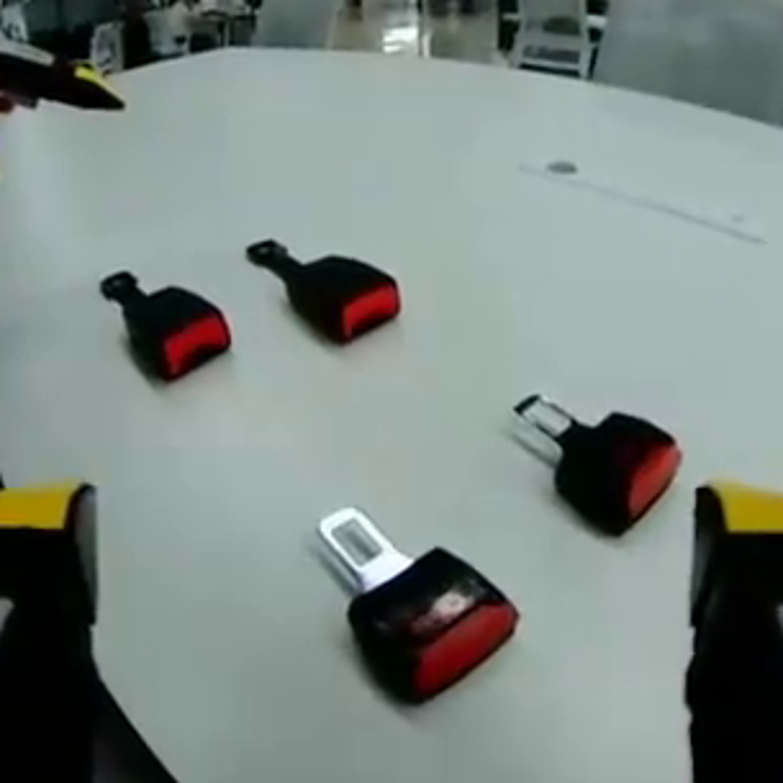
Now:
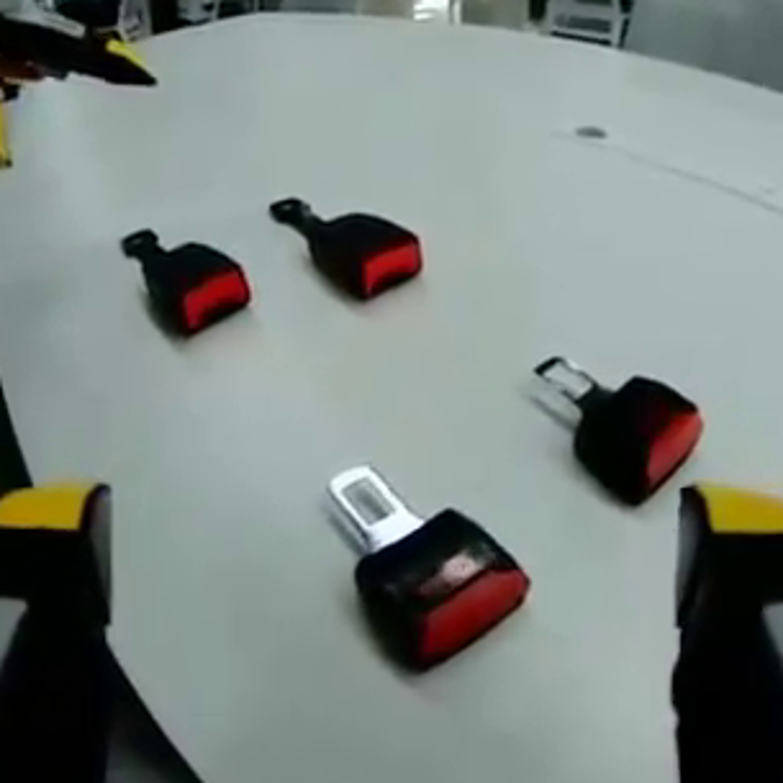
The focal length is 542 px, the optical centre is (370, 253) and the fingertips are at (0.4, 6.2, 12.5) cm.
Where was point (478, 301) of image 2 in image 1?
[456, 342]
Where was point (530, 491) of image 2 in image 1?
[513, 527]
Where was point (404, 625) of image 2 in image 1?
[398, 660]
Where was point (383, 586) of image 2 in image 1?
[376, 624]
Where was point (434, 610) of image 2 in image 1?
[427, 645]
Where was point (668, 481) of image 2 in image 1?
[648, 512]
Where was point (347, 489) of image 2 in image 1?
[336, 530]
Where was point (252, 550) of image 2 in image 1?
[244, 591]
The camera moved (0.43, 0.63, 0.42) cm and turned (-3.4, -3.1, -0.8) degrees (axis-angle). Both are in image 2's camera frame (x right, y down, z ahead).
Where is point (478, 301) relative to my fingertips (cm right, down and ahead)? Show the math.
In image 1: (456, 342)
Lens distortion: small
Corrected for the turn = (456, 342) rotated by (3.4, 3.1, 0.8) degrees = (485, 311)
Parallax in y = 311 - 301 = 10 px
Pixels from centre = 311 - 253 = 58 px
Depth = (focal length * move down - pixels from centre * move ahead) / parallax = (542 * 0.63 - 58 * 0.42) / 10 = (341.46 - 24.36) / 10 = 317.1 / 10 = 31.7 cm
Right of the camera = (x - centre x) * depth / focal length = (478 - 370) * 31.7 / 542 = 6.3 cm
Down from the camera = (y - centre y) * depth / focal length = (301 - 253) * 31.7 / 542 = 2.8 cm
Offset = (right, down, depth) - fingertips = (6.3, 2.8, 31.7) - (0.4, 6.2, 12.5) = (5.9, -3.4, 19.2) cm
Between the fingers? no
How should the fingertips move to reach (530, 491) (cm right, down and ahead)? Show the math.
In image 1: (513, 527)
Lens distortion: too large to triangulate
Depth: about 20.8 cm
Right of the camera: about 6.8 cm
Down from the camera: about 10.1 cm
Offset = (right, down, depth) - fingertips = (6.8, 10.1, 20.8) - (0.4, 6.2, 12.5) = (6.4, 3.9, 8.3) cm
Between the fingers? no
